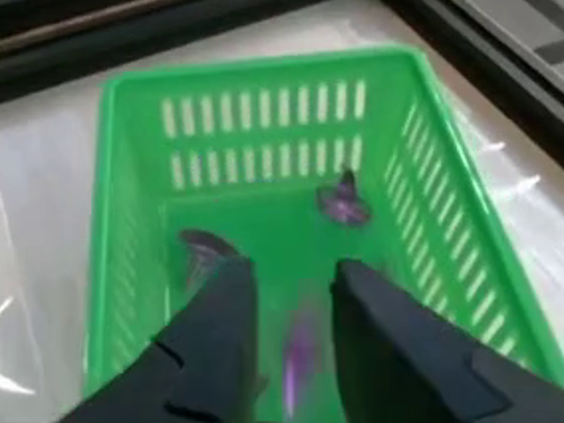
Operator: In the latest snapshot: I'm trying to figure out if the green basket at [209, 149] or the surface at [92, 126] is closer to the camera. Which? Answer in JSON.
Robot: {"answer": "green basket at [209, 149]"}
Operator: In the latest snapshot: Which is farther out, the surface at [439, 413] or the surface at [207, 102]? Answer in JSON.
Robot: {"answer": "surface at [207, 102]"}
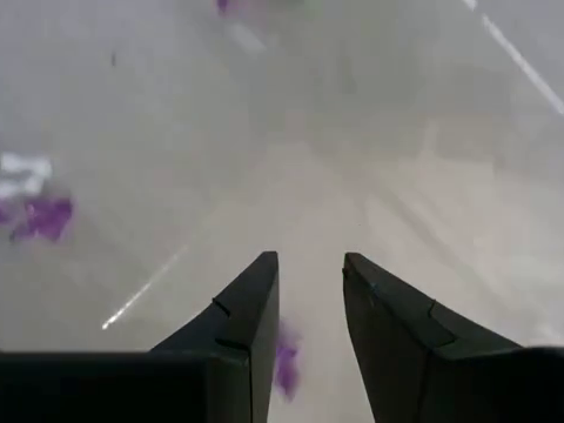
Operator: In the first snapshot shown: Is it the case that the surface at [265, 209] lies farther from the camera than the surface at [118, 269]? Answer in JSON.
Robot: {"answer": true}
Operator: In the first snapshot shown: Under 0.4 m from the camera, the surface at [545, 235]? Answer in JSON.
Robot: {"answer": true}
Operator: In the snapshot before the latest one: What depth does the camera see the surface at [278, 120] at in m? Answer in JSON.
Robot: {"answer_m": 0.237}
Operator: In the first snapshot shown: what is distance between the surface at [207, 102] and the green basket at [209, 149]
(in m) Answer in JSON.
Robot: {"answer_m": 0.019}
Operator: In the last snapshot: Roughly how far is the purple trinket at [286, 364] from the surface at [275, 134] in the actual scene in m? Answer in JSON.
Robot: {"answer_m": 0.128}
